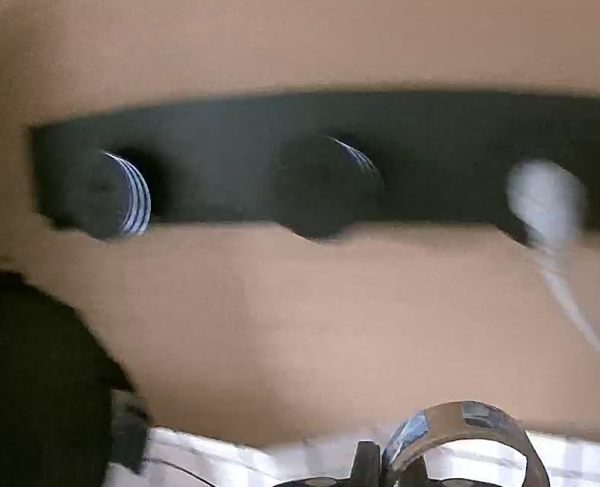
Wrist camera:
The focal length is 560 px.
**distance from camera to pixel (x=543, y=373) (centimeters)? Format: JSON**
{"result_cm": 33.9}

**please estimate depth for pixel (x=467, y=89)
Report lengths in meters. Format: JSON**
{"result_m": 0.290}

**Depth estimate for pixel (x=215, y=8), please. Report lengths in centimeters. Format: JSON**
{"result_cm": 33.4}

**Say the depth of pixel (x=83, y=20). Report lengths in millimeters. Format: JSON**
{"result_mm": 364}

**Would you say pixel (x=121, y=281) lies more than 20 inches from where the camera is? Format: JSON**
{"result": false}

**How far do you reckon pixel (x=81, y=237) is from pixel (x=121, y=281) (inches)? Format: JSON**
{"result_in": 1.9}

